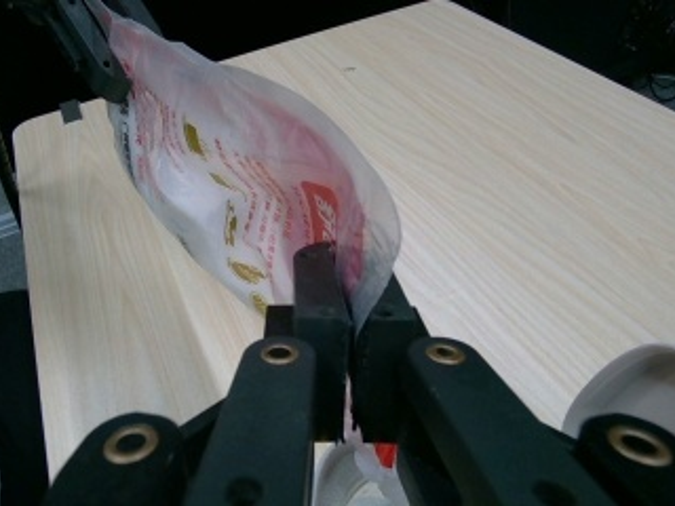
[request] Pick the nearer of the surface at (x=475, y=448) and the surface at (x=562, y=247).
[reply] The surface at (x=475, y=448)
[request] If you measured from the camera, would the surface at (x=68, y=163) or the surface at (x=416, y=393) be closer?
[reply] The surface at (x=416, y=393)
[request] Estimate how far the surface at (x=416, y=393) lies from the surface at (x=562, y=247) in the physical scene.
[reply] Approx. 13.0 in
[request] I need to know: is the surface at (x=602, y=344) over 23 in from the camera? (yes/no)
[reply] No
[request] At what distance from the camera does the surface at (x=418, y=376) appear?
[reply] Approx. 2.7 in
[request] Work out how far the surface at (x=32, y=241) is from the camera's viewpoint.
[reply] Approx. 14.5 in
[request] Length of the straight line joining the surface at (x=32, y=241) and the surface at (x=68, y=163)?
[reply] Approx. 4.2 in
